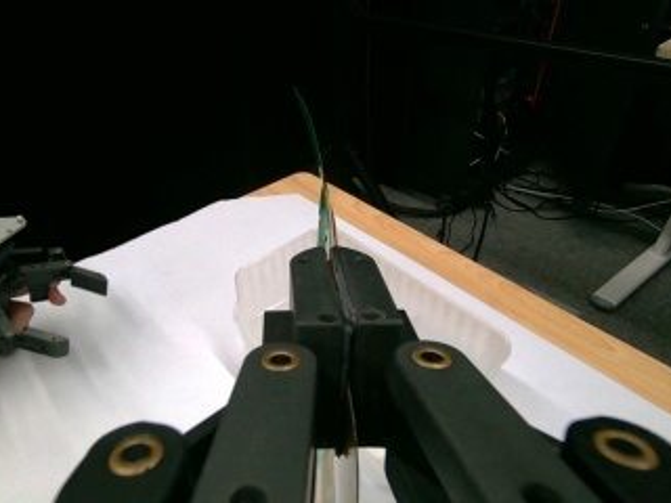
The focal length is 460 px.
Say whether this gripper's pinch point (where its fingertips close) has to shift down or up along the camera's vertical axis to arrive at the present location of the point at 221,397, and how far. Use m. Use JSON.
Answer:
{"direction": "down", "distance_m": 0.137}

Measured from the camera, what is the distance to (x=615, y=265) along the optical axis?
1626 mm

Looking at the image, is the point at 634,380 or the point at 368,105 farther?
the point at 368,105

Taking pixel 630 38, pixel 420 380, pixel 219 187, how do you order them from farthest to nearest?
pixel 219 187
pixel 630 38
pixel 420 380

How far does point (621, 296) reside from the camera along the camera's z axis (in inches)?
57.02

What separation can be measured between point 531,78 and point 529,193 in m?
0.47

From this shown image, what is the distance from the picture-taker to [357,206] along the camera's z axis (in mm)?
720

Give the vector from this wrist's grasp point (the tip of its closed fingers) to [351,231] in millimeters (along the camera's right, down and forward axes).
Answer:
(23, -35, 553)

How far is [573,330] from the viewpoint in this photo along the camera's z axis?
53.4 cm

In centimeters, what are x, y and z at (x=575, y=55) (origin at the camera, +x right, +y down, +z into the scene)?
(51.3, -42.3, 103.1)

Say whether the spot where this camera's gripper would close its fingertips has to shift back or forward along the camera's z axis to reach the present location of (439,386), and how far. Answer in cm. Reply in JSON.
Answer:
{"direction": "back", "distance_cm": 4.7}

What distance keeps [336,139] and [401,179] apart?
0.42 meters

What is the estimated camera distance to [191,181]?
1.60m

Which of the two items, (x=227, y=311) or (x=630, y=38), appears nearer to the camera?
(x=227, y=311)

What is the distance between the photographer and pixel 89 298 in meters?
0.54

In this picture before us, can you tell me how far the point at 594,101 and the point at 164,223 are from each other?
1.57 metres

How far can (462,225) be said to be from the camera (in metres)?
1.82

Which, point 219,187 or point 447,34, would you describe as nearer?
point 447,34

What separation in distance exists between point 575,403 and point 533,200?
65.90 inches

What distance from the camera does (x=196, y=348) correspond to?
483 millimetres

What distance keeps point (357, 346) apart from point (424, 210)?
1.82 m

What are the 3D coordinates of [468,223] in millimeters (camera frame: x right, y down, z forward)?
(510, -110, 1829)

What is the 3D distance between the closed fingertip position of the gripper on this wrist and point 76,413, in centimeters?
42.0

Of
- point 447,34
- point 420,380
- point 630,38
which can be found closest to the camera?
point 420,380

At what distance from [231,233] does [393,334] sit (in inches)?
23.33

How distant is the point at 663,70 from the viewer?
3.064 feet

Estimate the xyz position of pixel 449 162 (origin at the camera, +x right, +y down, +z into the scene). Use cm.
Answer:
(43.9, -34.8, 182.7)
